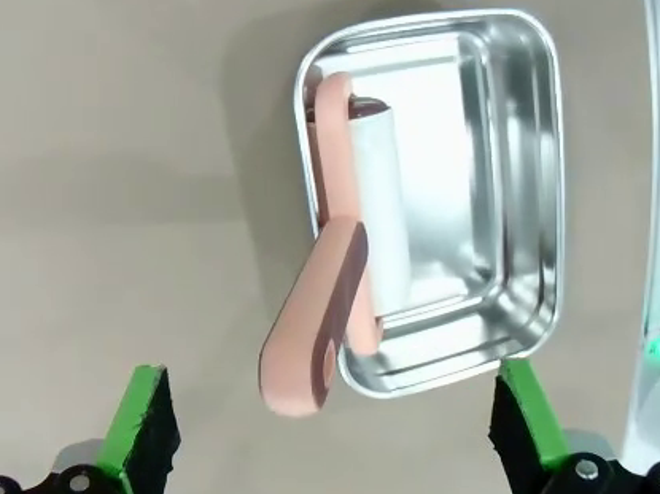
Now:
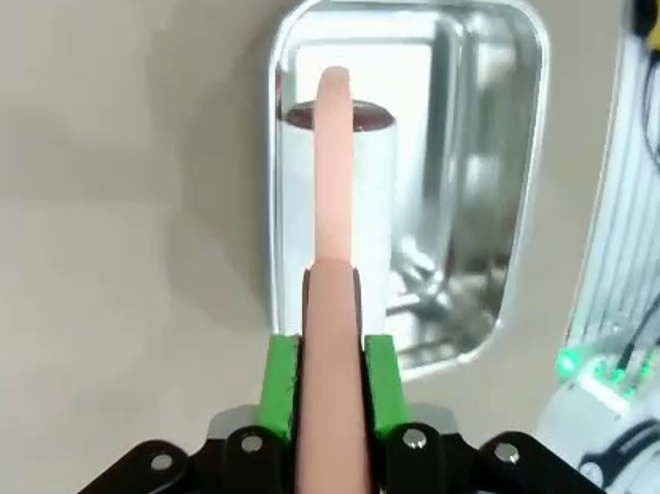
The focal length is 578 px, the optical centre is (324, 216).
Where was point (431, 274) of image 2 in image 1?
[491, 276]
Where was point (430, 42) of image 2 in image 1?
[456, 58]
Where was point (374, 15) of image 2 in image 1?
[397, 43]
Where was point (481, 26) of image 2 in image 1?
[497, 36]
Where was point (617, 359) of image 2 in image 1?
out of view
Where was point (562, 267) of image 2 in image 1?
[627, 255]
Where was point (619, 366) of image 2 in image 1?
out of view
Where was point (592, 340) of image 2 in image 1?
out of view
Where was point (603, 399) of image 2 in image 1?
out of view
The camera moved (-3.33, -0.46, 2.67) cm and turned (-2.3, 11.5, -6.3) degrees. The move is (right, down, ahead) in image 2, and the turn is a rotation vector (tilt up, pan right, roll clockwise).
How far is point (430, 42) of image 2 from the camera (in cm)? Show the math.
In image 1: (456, 58)
Lens distortion: too large to triangulate
Estimated depth ≈ 27.7 cm
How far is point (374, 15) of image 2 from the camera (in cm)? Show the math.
In image 1: (397, 43)
Lens distortion: too large to triangulate
Estimated depth ≈ 26.0 cm
